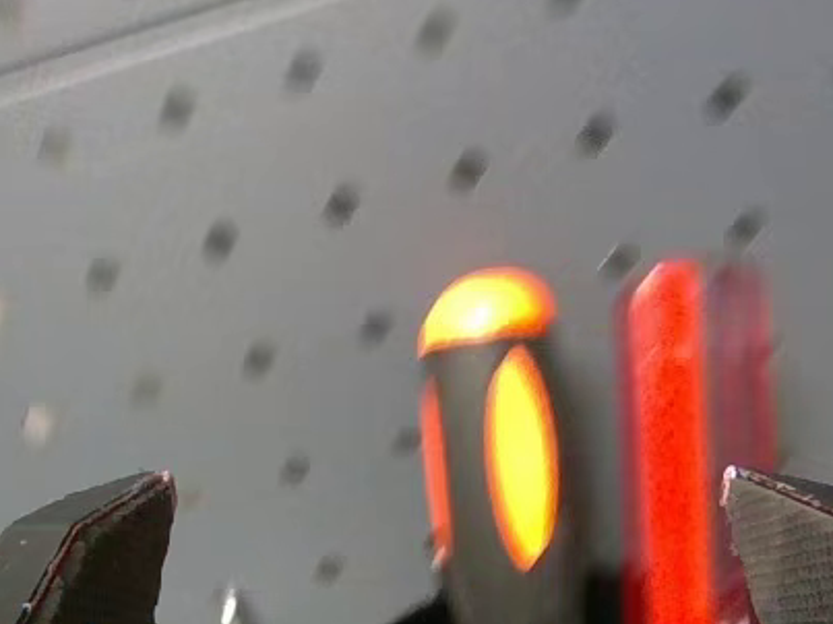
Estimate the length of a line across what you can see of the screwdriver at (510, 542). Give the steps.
Physical size ≈ 2.6 cm
Edge pixels: (434, 550), (574, 536)
Size in the image = √((574 - 434)² + (550 - 536)²) = 141 px
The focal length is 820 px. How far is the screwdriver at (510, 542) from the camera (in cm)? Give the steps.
Depth = focal length × physical size / size in the image = 820 × 2.6 / 141 = 15.1 cm
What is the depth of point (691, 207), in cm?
17.5
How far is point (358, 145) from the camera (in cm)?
17.1
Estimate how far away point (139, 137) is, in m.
0.17
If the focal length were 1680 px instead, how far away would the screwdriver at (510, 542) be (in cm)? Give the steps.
Depth = focal length × physical size / size in the image = 1680 × 2.6 / 141 = 31.0 cm
